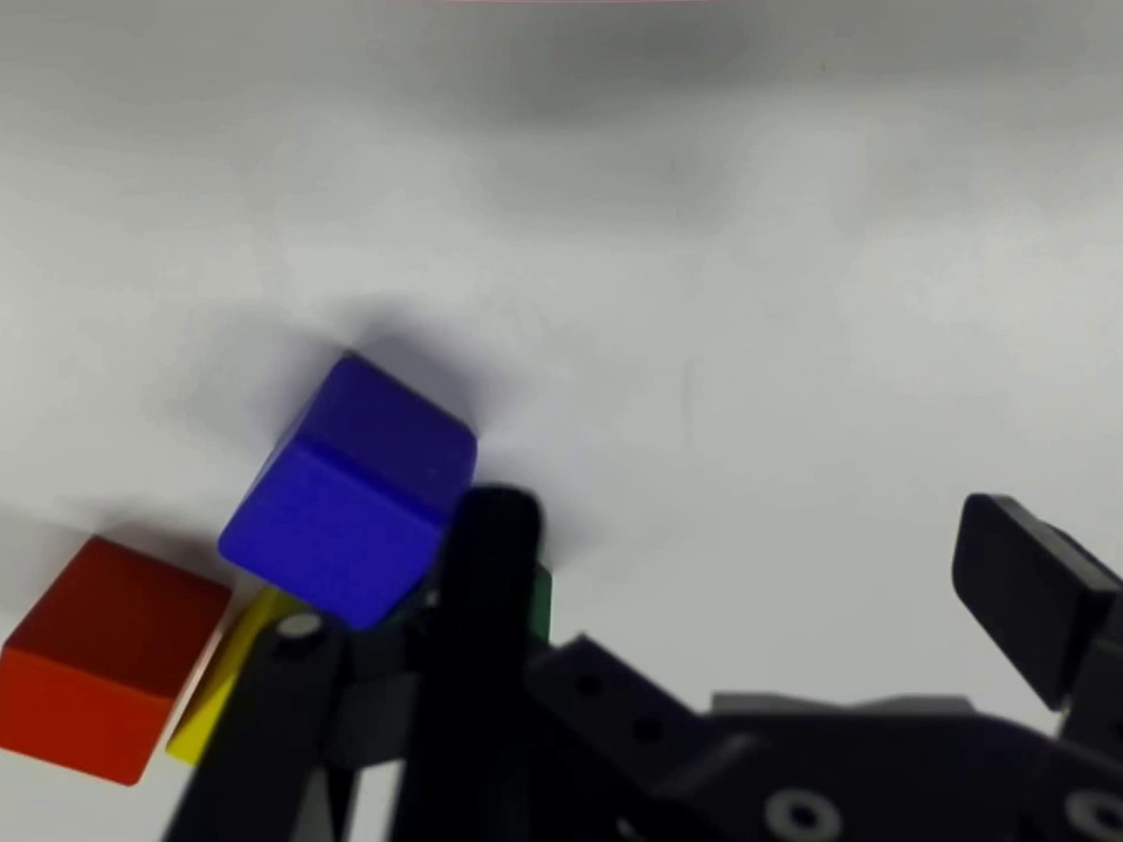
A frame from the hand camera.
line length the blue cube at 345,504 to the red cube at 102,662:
107 millimetres
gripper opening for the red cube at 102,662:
51 millimetres
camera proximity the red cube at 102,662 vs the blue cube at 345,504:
the blue cube
